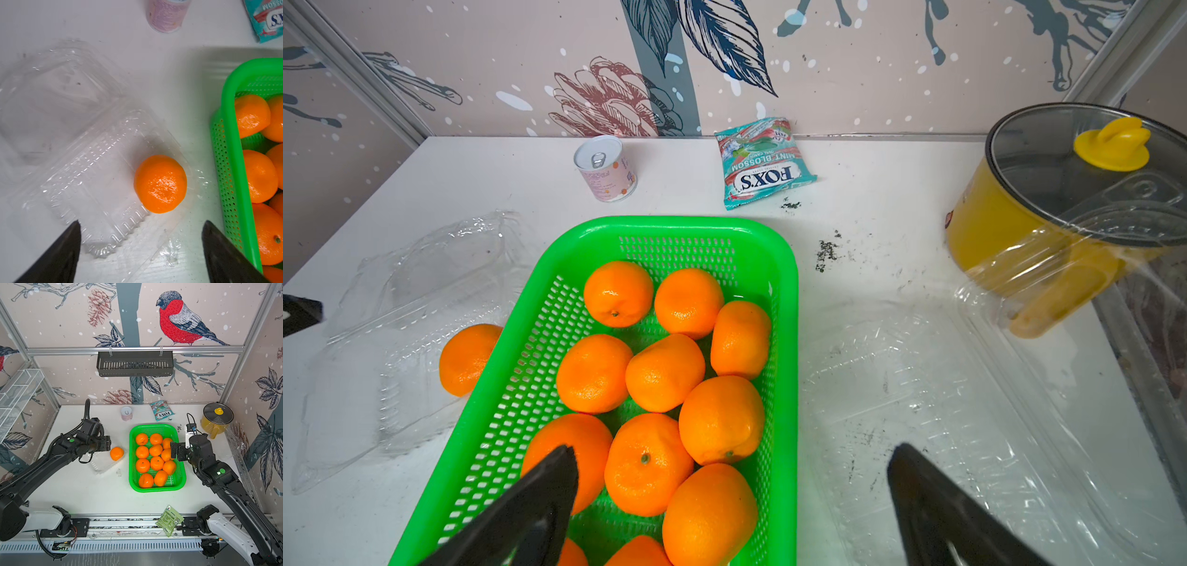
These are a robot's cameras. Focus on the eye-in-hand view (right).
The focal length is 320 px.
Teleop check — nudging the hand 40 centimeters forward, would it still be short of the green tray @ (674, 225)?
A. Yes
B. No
B. No
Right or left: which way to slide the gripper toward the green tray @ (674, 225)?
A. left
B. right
A. left
